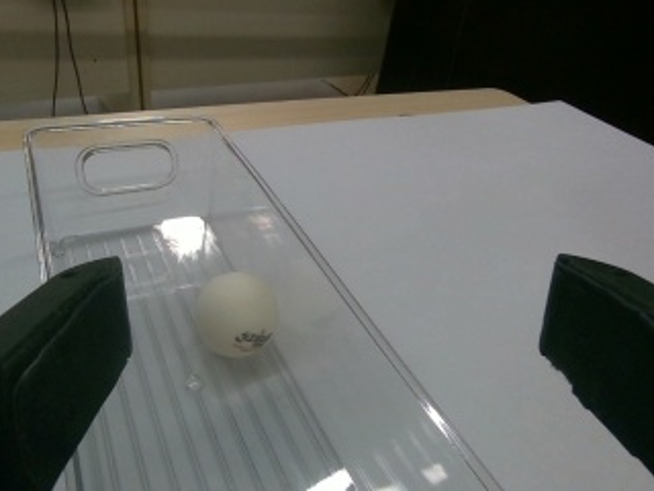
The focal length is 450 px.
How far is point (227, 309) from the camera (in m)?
0.198
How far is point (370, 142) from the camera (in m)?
0.430
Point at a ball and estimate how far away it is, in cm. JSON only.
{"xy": [236, 314], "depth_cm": 19.8}
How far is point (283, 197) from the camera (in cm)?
33.7
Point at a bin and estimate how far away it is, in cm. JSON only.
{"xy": [52, 185], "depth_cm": 24.6}
